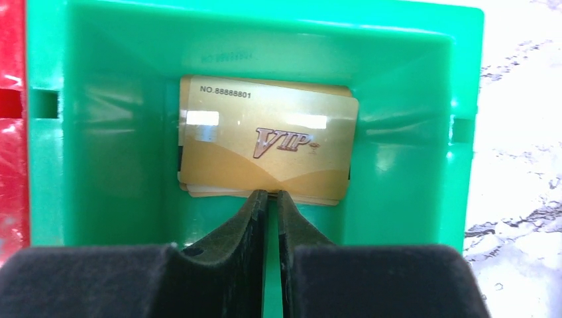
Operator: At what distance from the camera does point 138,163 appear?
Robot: It's roughly 12.2 cm from the lens.
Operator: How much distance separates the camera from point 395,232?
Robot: Its depth is about 11.4 cm.
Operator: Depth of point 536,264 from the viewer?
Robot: Close to 17.7 cm.
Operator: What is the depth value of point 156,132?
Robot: That's 13.7 cm.
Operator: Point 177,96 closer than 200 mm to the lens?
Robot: Yes
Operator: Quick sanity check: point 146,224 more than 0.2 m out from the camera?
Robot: No
